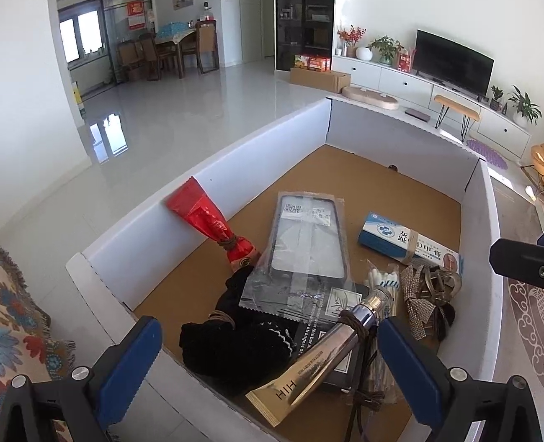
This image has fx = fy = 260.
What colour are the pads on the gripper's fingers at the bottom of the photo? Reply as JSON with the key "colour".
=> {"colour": "blue"}
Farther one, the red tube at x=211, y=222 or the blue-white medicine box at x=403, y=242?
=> The blue-white medicine box.
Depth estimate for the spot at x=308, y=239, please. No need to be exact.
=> ~10 inches.
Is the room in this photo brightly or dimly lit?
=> The room is brightly lit.
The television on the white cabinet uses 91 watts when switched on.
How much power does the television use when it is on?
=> 91 watts
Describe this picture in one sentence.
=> A gripper with padded fingers is held over an open box of assorted items, many in clear plastic, with a living space with a TV and a table and chairs in the background.
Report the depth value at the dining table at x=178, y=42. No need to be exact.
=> ~116 inches.
